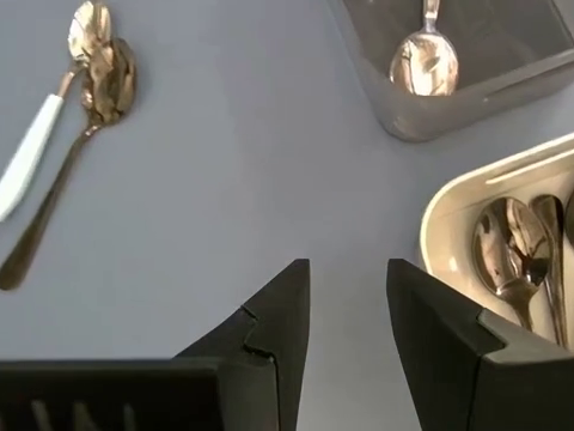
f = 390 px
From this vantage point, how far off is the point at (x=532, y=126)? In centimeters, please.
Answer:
The depth is 21.4 cm.
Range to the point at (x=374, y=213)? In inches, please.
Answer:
Estimated at 8.8 in.
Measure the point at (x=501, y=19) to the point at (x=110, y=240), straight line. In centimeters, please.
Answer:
Around 27.5 cm, point to point.
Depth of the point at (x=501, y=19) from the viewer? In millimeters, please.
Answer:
Depth: 224 mm.
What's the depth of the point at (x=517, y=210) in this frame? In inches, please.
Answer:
Somewhere near 7.3 in.
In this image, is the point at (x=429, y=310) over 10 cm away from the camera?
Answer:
no
